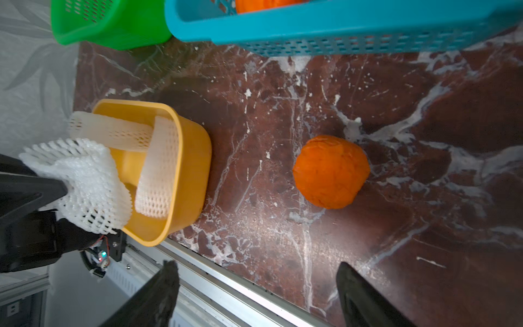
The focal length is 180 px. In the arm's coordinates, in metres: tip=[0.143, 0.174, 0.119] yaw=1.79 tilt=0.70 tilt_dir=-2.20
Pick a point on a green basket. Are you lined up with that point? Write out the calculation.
Green basket: pixel (117, 24)
Where the gripper would land if lowered straight down: (309, 220)
Error right in the image: about -0.228 m
Error up in the image: about 0.227 m
Image right, in the arm's axes = (cos(yaw), sin(yaw)) = (cos(1.79), sin(1.79)) = (-0.217, 0.976)
Image up, in the arm's axes = (-sin(yaw), cos(yaw)) = (-0.976, -0.217)
Move = error right * image right + error up * image up = -0.228 * (-0.217, 0.976) + 0.227 * (-0.976, -0.217) = (-0.172, -0.272) m
Target = tip + move = (0.143, 0.174) + (-0.172, -0.272) = (-0.029, -0.098) m
Distance to move = sqrt((-0.172)^2 + (-0.272)^2) = 0.322 m
Lined up (within 0.02 m)? 0.322 >= 0.02, so no
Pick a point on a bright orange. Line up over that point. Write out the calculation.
Bright orange: pixel (331, 170)
Where the gripper would land if lowered straight down: (309, 220)
Error right in the image: about 0.029 m
Error up in the image: about 0.049 m
Image right, in the arm's axes = (cos(yaw), sin(yaw)) = (cos(1.79), sin(1.79)) = (-0.217, 0.976)
Image up, in the arm's axes = (-sin(yaw), cos(yaw)) = (-0.976, -0.217)
Move = error right * image right + error up * image up = 0.029 * (-0.217, 0.976) + 0.049 * (-0.976, -0.217) = (-0.054, 0.018) m
Target = tip + move = (0.143, 0.174) + (-0.054, 0.018) = (0.089, 0.192) m
Distance to move = sqrt((-0.054)^2 + 0.018^2) = 0.057 m
Lined up before moving (within 0.02 m)? 0.057 >= 0.02, so no
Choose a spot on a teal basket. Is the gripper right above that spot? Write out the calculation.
Teal basket: pixel (315, 27)
Where the gripper would land if lowered straight down: (309, 220)
Error right in the image: about 0.027 m
Error up in the image: about 0.118 m
Image right, in the arm's axes = (cos(yaw), sin(yaw)) = (cos(1.79), sin(1.79)) = (-0.217, 0.976)
Image up, in the arm's axes = (-sin(yaw), cos(yaw)) = (-0.976, -0.217)
Move = error right * image right + error up * image up = 0.027 * (-0.217, 0.976) + 0.118 * (-0.976, -0.217) = (-0.121, 0.001) m
Target = tip + move = (0.143, 0.174) + (-0.121, 0.001) = (0.022, 0.175) m
Distance to move = sqrt((-0.121)^2 + 0.001^2) = 0.121 m
Lined up (within 0.02 m)? 0.121 >= 0.02, so no
